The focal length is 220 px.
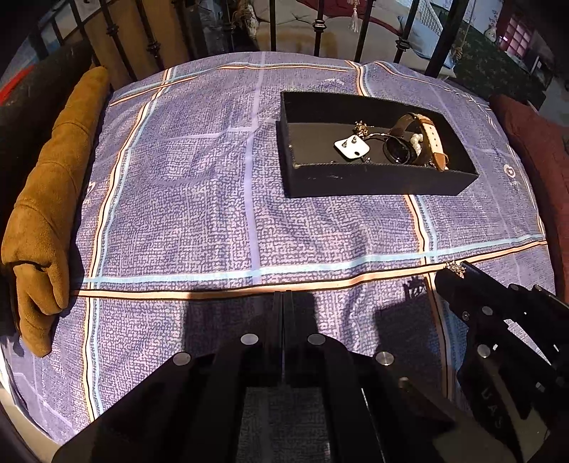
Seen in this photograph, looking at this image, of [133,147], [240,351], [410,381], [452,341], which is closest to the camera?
[410,381]

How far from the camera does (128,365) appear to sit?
0.382 feet

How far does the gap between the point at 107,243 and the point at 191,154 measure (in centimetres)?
12.1

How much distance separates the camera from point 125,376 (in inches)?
4.44

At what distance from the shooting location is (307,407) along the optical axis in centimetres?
11.3

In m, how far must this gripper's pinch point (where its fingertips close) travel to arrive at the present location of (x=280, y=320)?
0.037

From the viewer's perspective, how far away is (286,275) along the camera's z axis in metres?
0.152

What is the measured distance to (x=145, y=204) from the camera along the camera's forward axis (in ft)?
0.545

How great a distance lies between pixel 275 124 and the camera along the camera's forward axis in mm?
202

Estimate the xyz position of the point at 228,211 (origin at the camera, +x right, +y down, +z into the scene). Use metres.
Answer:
(-0.044, -0.023, 0.166)

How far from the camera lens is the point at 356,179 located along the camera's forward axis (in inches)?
6.20

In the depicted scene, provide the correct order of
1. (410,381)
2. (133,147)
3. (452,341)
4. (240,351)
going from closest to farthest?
(410,381) → (240,351) → (452,341) → (133,147)

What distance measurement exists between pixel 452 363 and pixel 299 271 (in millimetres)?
157

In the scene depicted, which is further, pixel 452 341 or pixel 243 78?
pixel 243 78

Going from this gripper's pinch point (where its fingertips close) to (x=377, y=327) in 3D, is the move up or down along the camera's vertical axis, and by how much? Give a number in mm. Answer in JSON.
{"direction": "down", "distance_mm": 28}

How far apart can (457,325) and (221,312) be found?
7.72 inches

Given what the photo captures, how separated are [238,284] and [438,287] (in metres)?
0.135

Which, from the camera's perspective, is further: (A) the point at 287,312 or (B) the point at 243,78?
(B) the point at 243,78

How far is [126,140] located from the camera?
0.201 meters

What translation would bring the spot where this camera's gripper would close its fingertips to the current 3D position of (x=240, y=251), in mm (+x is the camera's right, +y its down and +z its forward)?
(-32, -26, 27)

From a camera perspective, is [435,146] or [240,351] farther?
[435,146]

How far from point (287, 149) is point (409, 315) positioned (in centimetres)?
15.8

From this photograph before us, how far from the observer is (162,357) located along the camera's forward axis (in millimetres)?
122

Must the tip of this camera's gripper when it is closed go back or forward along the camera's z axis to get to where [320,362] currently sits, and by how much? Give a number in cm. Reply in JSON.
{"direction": "back", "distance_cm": 6.0}

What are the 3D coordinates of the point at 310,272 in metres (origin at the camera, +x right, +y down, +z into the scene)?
(0.019, 0.023, 0.153)

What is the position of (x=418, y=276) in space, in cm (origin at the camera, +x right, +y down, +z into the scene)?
(11.2, 3.0, 15.6)

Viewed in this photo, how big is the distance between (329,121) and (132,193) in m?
0.217
